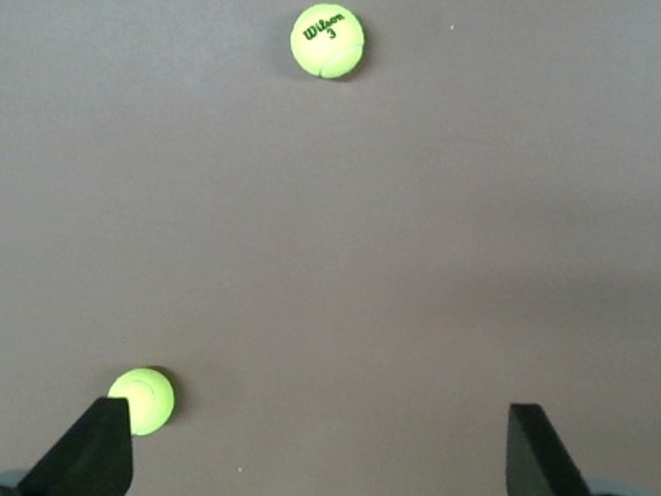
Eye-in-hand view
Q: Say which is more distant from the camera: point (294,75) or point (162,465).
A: point (162,465)
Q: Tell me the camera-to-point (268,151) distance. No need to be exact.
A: roughly 657 millimeters
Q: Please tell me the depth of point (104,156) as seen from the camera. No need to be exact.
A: roughly 673 millimeters
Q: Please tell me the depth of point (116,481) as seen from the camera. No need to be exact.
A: roughly 151 millimeters
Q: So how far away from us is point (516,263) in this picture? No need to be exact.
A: roughly 661 millimeters
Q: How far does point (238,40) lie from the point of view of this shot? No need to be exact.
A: roughly 634 millimeters
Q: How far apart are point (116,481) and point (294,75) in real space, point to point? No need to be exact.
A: roughly 537 millimeters
